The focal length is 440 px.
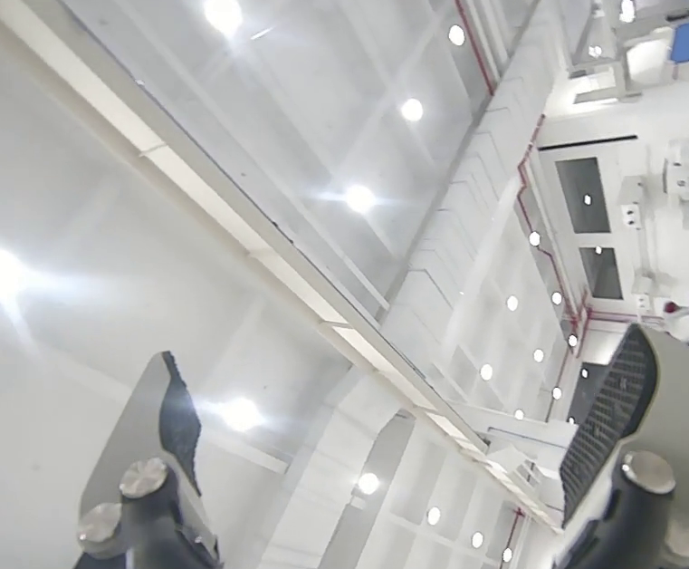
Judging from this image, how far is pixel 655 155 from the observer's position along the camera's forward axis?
7030 millimetres

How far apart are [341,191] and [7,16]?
10.837 feet

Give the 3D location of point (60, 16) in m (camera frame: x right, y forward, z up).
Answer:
(-1.646, 2.594, 1.560)

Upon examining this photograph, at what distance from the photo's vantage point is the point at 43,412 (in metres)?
3.59

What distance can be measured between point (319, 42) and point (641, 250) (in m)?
7.02

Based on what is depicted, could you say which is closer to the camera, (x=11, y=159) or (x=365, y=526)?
(x=11, y=159)

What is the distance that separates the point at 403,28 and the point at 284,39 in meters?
1.90

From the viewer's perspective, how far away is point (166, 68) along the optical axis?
3.86m

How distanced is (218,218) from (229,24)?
6.378 ft

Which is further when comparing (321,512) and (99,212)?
(321,512)

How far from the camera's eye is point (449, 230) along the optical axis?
5.69 m

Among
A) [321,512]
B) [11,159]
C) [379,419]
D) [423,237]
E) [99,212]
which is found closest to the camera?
[11,159]

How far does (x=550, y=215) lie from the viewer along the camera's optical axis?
327.31 inches

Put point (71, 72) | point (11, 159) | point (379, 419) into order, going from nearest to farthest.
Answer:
1. point (71, 72)
2. point (11, 159)
3. point (379, 419)

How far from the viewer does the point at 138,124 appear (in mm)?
2921

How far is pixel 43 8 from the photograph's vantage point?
8.324ft

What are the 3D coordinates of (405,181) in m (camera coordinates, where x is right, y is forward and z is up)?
(0.841, 5.888, 1.388)

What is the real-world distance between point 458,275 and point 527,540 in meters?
5.37

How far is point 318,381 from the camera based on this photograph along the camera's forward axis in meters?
5.15

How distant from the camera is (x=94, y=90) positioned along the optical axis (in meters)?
2.80

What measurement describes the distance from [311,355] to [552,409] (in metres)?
5.82

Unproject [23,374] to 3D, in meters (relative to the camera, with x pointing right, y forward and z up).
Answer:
(-2.602, 3.478, -0.713)

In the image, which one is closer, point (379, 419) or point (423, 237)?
point (379, 419)
